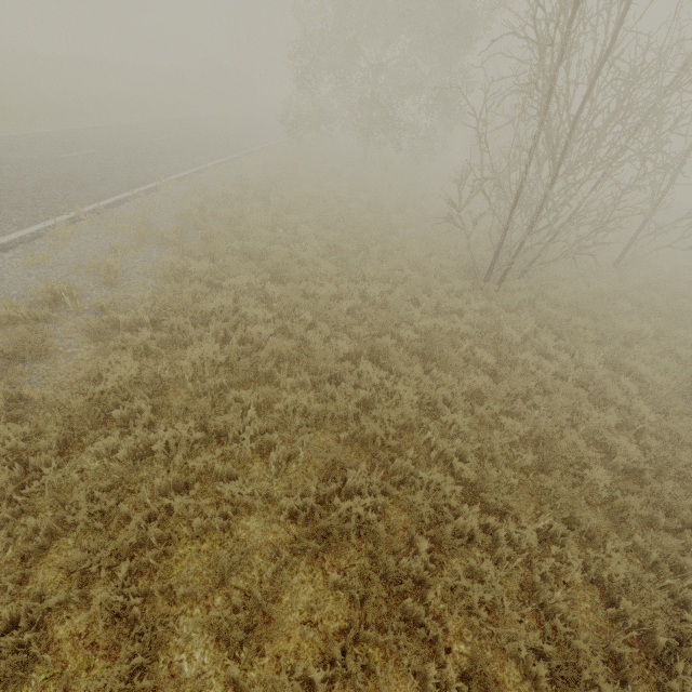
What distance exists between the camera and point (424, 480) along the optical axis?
4781 mm

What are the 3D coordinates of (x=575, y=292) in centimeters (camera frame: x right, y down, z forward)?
(795, -185, 1197)

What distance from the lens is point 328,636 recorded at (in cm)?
359

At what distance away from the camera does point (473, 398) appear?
6926mm

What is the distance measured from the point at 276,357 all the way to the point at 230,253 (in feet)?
14.4

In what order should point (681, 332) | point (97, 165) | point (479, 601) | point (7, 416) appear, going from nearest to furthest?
point (479, 601)
point (7, 416)
point (681, 332)
point (97, 165)

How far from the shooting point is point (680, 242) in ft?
66.7

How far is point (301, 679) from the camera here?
10.8ft

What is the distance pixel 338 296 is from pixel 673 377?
331 inches

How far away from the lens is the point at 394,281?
9617mm

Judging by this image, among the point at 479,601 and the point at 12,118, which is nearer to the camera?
the point at 479,601

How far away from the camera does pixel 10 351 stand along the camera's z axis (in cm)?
518

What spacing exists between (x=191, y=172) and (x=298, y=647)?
1623 cm

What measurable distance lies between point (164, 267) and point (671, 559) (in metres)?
10.5

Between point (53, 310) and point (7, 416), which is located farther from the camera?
point (53, 310)

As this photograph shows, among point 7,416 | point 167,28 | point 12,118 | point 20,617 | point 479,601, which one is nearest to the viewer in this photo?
point 20,617

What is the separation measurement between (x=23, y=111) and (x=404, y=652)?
25.3 metres

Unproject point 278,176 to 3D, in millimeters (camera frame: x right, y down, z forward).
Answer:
(-3090, -7737, 15820)

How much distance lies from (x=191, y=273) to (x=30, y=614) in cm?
702

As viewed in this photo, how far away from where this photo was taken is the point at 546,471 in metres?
5.74

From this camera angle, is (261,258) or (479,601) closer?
(479,601)

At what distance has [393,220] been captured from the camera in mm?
14281
